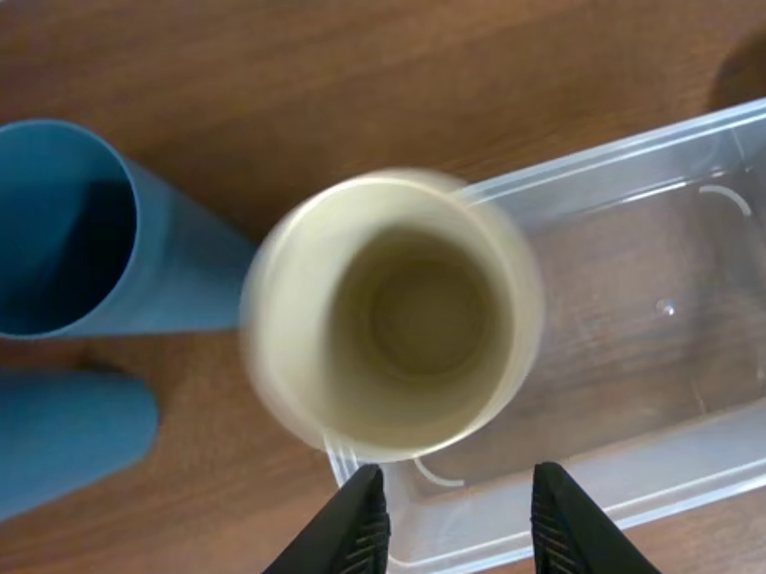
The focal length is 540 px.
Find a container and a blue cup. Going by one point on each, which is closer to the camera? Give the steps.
Container: at (753, 351), depth ≈ 36.7 cm
Blue cup: at (80, 252), depth ≈ 29.0 cm
Compare the depths: 29.0 < 36.7
Answer: blue cup
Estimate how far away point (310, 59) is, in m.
0.398
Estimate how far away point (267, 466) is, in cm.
36.9
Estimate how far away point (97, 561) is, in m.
0.366
